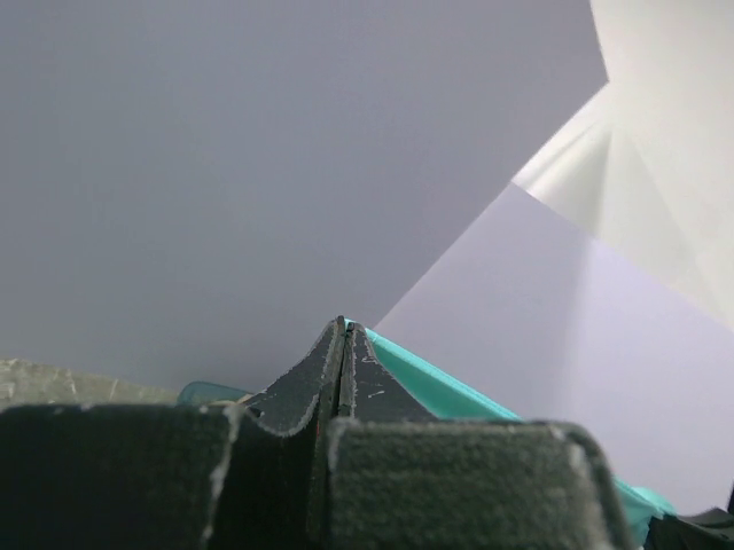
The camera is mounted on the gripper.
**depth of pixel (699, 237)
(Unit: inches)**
44.0

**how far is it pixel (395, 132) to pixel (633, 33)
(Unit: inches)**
36.3

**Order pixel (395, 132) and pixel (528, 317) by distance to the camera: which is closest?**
pixel (395, 132)

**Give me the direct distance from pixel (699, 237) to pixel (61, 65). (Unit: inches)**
53.3

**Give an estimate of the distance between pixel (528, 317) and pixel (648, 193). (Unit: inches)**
18.5

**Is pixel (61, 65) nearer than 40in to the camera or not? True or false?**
true

